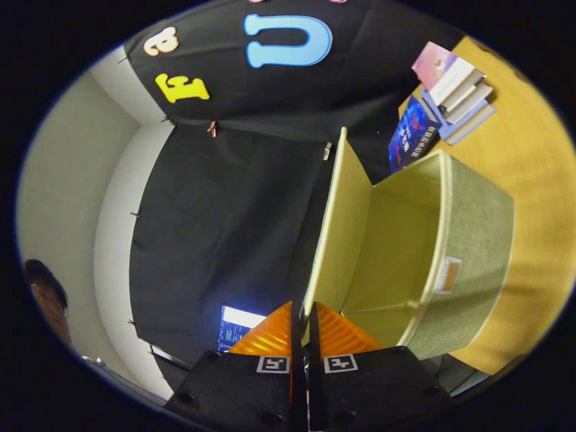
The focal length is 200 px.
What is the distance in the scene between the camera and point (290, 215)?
101.4 cm

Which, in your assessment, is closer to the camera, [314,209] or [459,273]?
[459,273]

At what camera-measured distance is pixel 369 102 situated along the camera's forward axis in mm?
720

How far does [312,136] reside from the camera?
1.05m

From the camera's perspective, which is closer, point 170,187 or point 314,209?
point 314,209

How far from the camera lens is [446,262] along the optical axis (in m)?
0.13

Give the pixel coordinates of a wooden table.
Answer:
(540,180)

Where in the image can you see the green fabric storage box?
(474, 240)

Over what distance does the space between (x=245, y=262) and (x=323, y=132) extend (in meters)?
0.92

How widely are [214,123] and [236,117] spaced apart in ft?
0.66

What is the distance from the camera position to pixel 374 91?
0.62m

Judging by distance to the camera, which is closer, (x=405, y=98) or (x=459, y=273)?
(x=459, y=273)

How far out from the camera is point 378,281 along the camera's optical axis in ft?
1.03

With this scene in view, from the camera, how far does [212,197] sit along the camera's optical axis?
1.09 meters

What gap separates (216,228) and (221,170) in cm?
40.2

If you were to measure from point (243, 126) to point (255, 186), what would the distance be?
501 millimetres

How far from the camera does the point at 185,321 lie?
3.032 ft

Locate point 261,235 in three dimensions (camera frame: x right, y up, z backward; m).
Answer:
(-0.140, -0.115, -1.015)

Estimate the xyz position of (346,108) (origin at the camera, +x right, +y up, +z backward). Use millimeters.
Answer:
(276, 623, -814)
